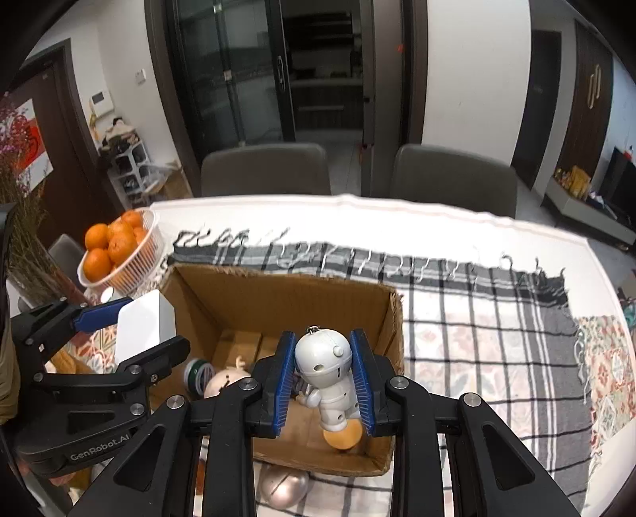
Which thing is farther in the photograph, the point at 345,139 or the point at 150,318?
the point at 345,139

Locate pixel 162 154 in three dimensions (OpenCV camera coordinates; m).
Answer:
(-1.157, -0.869, 1.346)

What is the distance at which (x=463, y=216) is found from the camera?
49.2 centimetres

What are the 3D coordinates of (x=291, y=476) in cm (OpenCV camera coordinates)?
(-3.2, 21.6, 19.4)

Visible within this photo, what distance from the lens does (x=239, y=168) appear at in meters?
0.58

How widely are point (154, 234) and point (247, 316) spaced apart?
353 millimetres

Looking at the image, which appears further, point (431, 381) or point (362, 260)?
point (362, 260)

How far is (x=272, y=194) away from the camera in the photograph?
0.60 m

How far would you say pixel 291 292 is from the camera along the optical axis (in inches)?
8.92

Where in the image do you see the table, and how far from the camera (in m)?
[496,246], 0.424 m

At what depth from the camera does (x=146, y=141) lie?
1255 millimetres

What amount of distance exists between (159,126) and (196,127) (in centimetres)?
27.4

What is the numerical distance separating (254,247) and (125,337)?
1.161 ft

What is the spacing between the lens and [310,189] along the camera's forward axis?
57.1 cm

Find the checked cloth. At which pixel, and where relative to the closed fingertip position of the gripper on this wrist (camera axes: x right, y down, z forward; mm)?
[477, 338], offset (233, 60, 176)

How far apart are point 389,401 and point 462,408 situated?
25 millimetres

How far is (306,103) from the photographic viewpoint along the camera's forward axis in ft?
8.65

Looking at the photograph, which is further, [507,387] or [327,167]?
[327,167]

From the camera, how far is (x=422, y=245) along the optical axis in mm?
438
